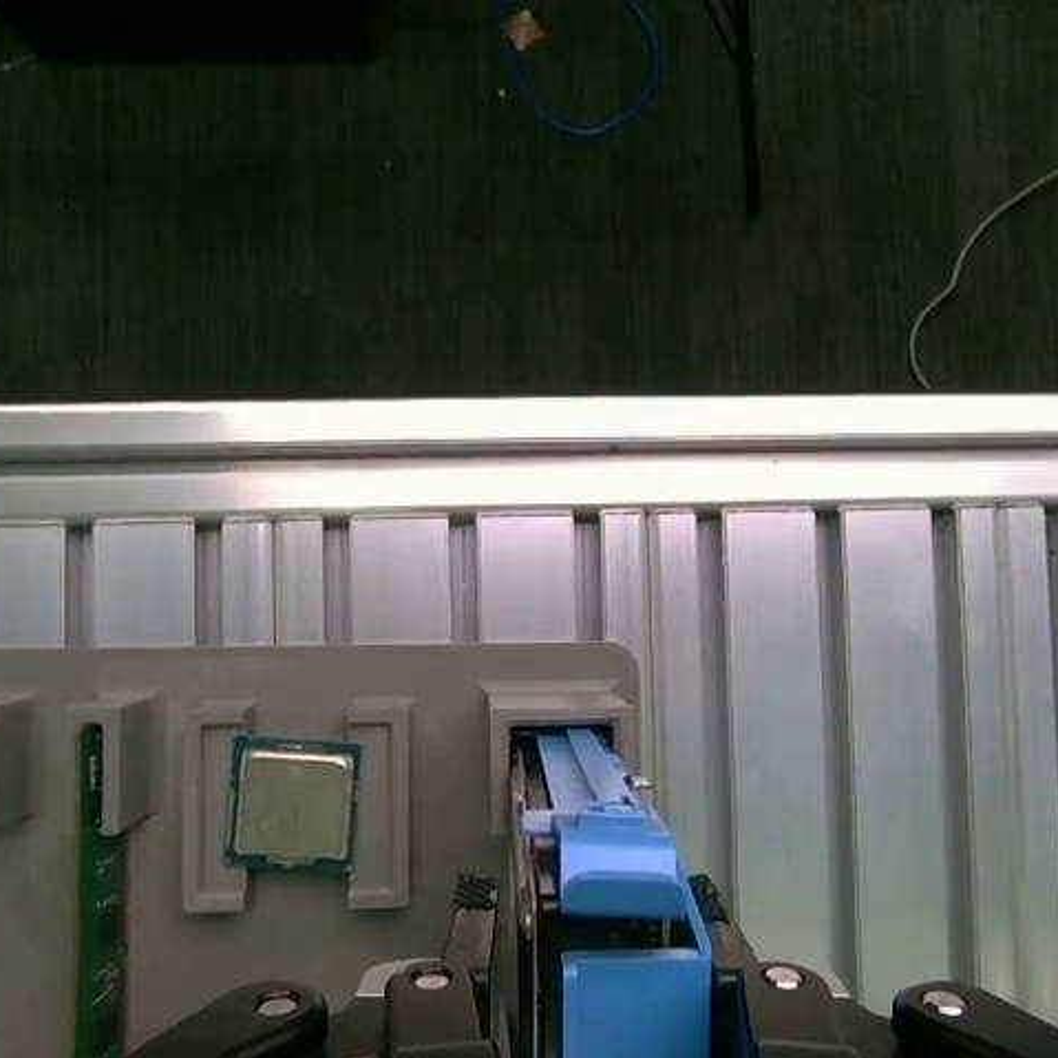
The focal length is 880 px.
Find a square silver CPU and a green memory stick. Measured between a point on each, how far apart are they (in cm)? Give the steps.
Square silver CPU: at (294, 800), depth ≈ 24.6 cm
Green memory stick: at (100, 928), depth ≈ 23.7 cm
Difference in the image plane ≈ 6.1 cm
Depth difference = 24.6 - 23.7 = 0.9 cm
Distance = √(difference in the image plane² + depth difference²) = √(6.1² + 0.9²) = 6.2 cm
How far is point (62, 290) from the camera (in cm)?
108.9
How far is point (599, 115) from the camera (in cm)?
114.7
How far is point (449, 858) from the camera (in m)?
0.257
